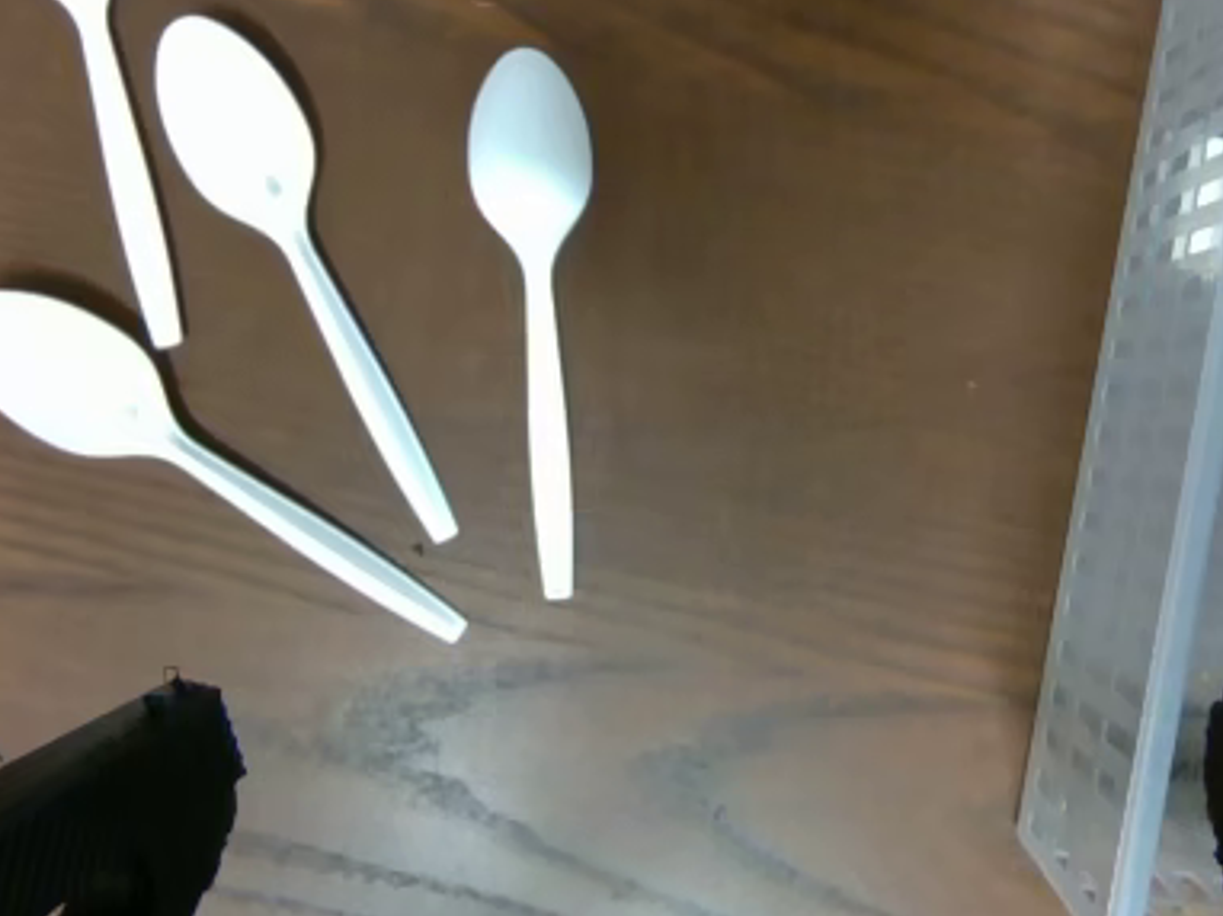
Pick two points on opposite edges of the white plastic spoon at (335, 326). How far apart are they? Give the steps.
Actual size ≈ 17.2 cm
Opposite edges: (183, 21), (442, 539)
Apparent size = √((442 - 183)² + (539 - 21)²) = 579 px
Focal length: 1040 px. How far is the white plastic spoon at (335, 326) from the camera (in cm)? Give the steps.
Depth = focal length × actual size / apparent size = 1040 × 17.2 / 579 = 30.9 cm
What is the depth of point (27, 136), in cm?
30.8
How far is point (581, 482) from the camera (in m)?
0.319
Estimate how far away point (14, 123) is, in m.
0.307
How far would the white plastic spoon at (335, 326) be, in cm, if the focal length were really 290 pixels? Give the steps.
Depth = focal length × actual size / apparent size = 290 × 17.2 / 579 = 8.6 cm
